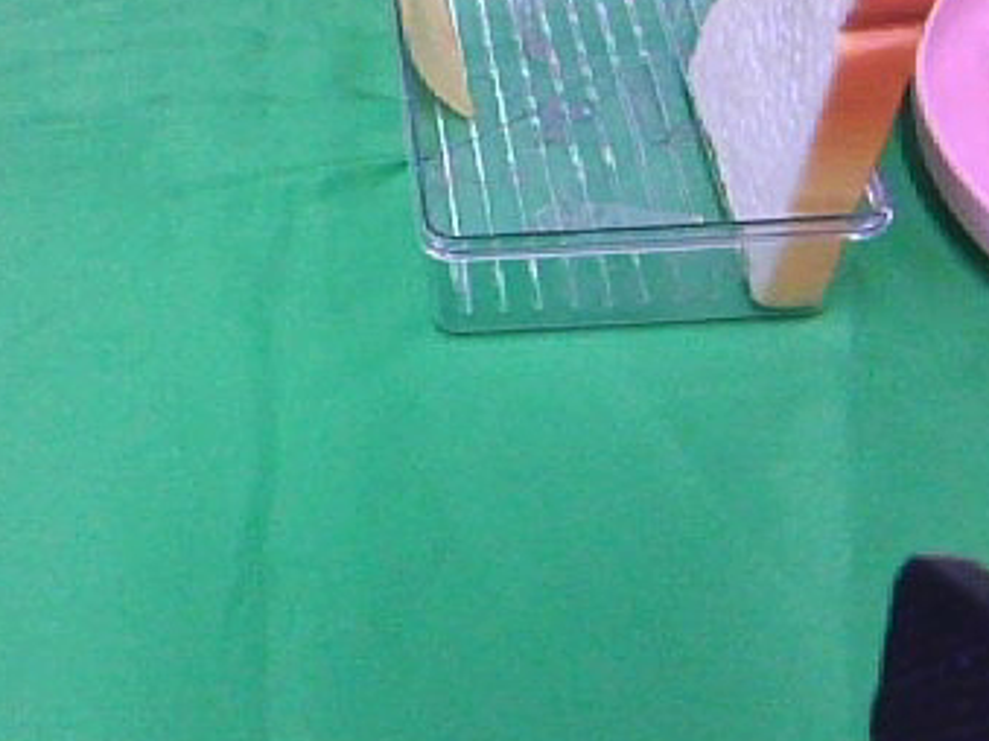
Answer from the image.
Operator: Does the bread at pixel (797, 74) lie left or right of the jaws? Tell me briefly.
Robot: With the gripper as reference, the bread at pixel (797, 74) sits to the right.
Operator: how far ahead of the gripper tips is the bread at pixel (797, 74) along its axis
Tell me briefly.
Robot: The approach-axis offset between the TCP and the bread at pixel (797, 74) is 11.4 inches.
